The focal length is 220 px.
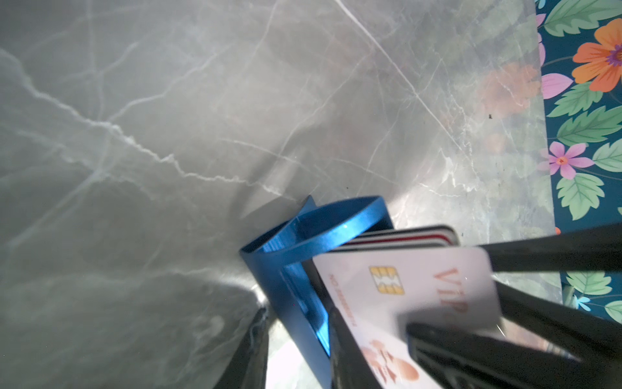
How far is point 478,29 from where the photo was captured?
0.691 feet

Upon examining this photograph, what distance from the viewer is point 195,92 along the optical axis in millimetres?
84

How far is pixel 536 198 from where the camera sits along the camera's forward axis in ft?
0.994

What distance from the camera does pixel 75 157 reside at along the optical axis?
0.221 feet

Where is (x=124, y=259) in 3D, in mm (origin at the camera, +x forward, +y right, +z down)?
(73, -60, 20)

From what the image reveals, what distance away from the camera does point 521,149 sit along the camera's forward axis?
0.880 feet

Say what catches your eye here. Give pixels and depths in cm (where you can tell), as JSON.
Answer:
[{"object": "chip", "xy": [385, 280], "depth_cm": 7.5}, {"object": "small blue tray", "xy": [336, 219]}]

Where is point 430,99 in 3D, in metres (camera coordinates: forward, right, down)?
(0.166, 0.097, -0.069)

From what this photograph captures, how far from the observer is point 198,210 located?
0.278ft

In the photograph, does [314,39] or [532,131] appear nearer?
[314,39]

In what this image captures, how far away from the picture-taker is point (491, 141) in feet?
0.731

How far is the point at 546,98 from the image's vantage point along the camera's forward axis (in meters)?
0.354

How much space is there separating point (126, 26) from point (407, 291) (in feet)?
0.417

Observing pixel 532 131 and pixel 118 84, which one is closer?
pixel 118 84

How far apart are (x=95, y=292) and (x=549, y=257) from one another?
0.510ft

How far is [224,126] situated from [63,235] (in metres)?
0.060

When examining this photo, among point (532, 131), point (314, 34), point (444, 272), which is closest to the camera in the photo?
point (444, 272)

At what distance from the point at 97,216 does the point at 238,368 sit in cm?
6.3
